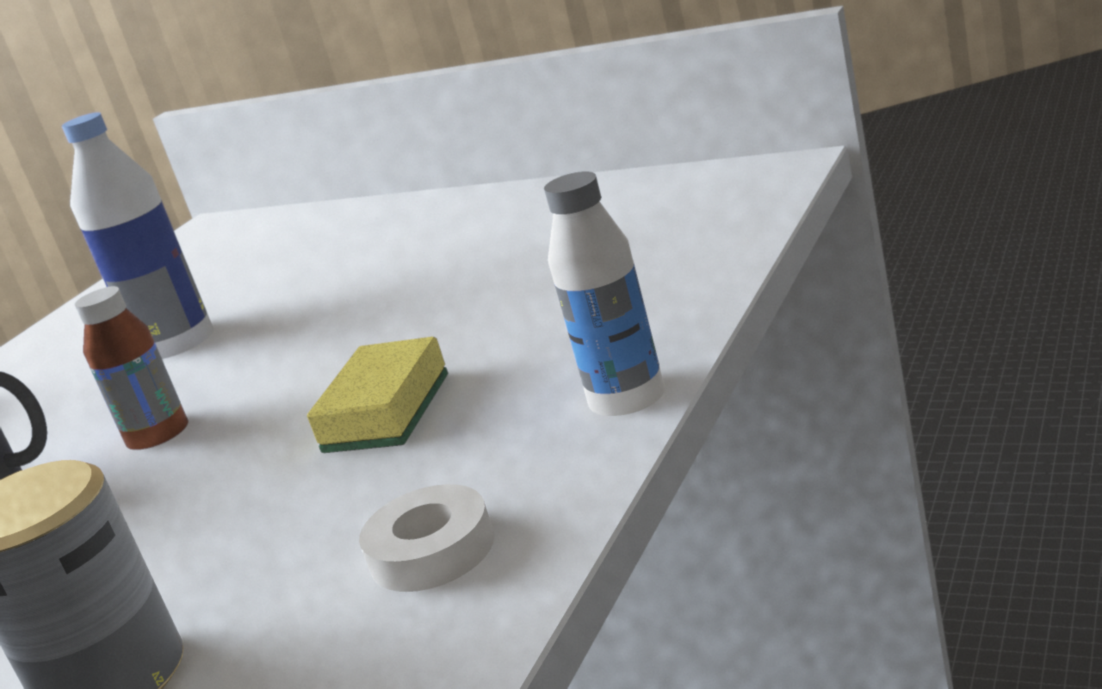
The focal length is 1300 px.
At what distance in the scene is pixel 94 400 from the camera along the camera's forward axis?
990 mm

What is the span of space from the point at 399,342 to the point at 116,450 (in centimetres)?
21.6

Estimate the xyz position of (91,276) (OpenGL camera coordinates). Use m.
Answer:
(-1.263, 0.186, -3.565)

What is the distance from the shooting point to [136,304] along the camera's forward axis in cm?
101.1

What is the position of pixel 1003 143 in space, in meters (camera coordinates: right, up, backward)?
(1.067, 0.474, -3.060)

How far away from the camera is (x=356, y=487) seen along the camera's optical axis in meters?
0.760

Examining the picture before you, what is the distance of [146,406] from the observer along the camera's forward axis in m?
0.874

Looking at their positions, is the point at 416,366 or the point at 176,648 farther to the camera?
the point at 416,366

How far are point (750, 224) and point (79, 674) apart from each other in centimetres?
57.3

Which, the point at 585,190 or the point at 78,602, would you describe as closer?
the point at 78,602

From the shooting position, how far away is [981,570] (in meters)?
1.724

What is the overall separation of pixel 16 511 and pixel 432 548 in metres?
0.194

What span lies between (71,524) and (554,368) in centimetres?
34.1

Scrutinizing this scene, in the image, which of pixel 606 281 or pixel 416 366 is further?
pixel 416 366

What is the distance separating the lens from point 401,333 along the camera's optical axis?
0.951 m

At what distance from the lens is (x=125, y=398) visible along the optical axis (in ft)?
2.848

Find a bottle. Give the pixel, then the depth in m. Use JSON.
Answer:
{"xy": [601, 300], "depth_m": 0.724}

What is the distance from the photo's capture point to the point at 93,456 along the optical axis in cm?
89.7
